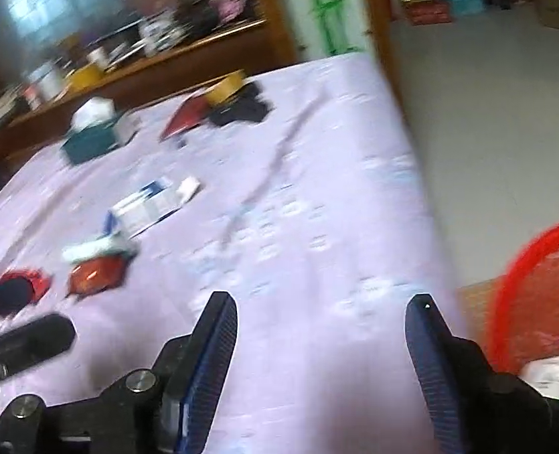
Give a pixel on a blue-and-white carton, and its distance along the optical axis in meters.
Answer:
(152, 201), 0.471 meters

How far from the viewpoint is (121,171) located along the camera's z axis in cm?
65.5

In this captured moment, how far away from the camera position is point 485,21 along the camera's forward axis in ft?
9.866

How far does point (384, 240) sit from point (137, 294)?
0.794 ft

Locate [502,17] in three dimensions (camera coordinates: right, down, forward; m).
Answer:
(2.020, -1.905, 3.009)

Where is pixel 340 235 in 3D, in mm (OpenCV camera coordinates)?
(53, 8, 360)

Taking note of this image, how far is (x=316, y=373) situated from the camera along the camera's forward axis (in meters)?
0.258

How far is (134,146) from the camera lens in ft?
2.382

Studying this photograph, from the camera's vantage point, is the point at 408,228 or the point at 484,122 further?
the point at 484,122

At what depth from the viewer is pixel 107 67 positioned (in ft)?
3.516

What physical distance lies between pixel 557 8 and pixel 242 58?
9.819 feet

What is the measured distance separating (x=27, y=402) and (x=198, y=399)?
0.040 metres

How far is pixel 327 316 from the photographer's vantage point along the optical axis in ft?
0.960

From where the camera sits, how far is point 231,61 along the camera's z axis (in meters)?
1.004

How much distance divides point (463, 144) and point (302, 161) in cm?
152.5

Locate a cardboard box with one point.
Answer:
(473,302)

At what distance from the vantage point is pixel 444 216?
143.9 cm

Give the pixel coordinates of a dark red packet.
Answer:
[96,275]

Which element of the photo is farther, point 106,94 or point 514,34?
point 514,34

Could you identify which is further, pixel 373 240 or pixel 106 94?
pixel 106 94
